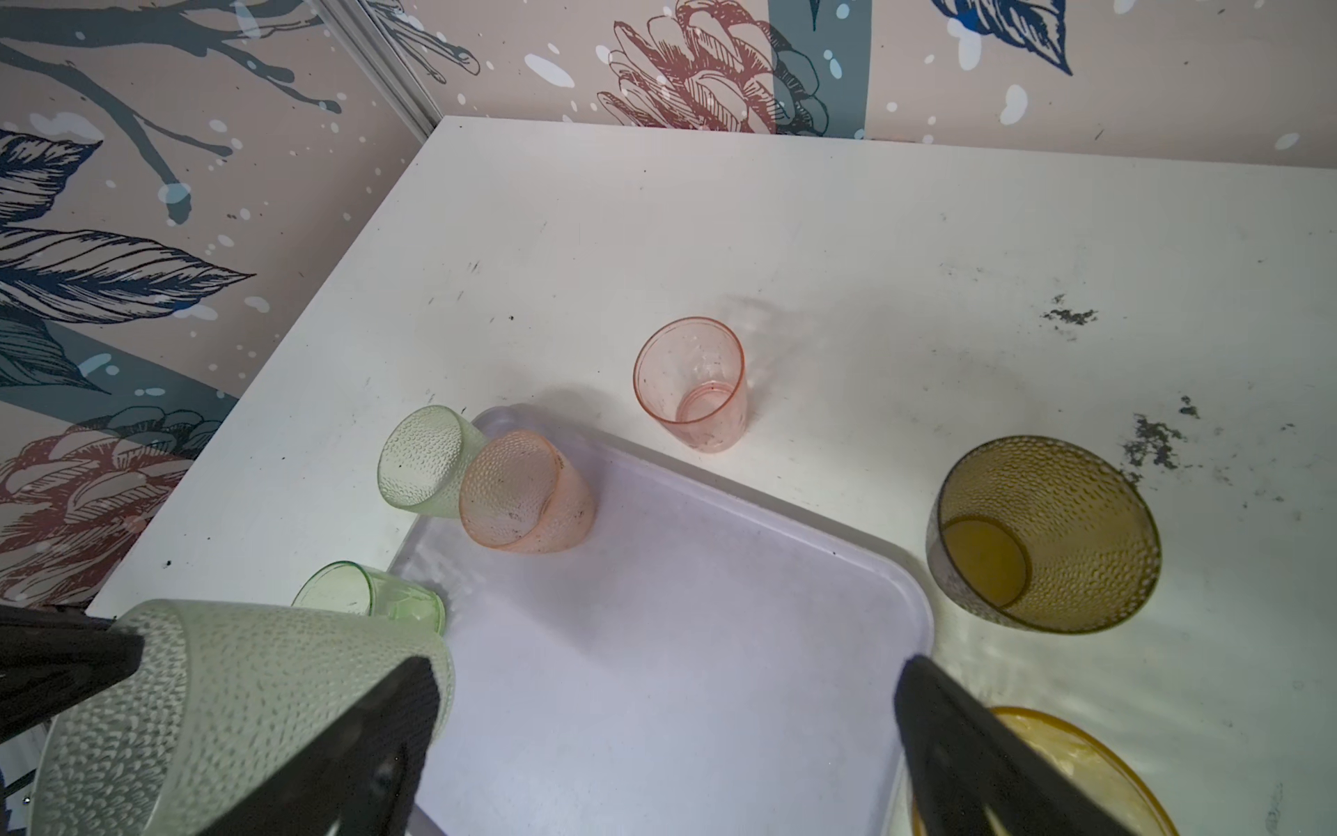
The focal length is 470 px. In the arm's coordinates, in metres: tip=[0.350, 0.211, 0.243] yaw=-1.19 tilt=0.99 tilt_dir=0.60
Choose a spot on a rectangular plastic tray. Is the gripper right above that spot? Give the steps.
Rectangular plastic tray: at (679, 663)
Going straight down, the gripper lands at: (778, 675)
Gap right in the image ≈ -0.062 m
Gap up in the image ≈ 0.007 m
Image right, in the arm's axes = (cos(yaw), sin(yaw)) = (cos(-1.19), sin(-1.19)) = (0.372, -0.928)
Image up, in the arm's axes = (-sin(yaw), cos(yaw)) = (0.928, 0.372)
Move = gap right × image right + gap up × image up = -0.062 × (0.372, -0.928) + 0.007 × (0.928, 0.372) = (-0.017, 0.060) m
Goal = tip + move = (0.350, 0.211) + (-0.017, 0.060) = (0.333, 0.271) m
Distance to move = √((-0.017)² + 0.060²) = 0.062 m
Lined up (within 0.02 m)? 0.062 ≥ 0.02, so no
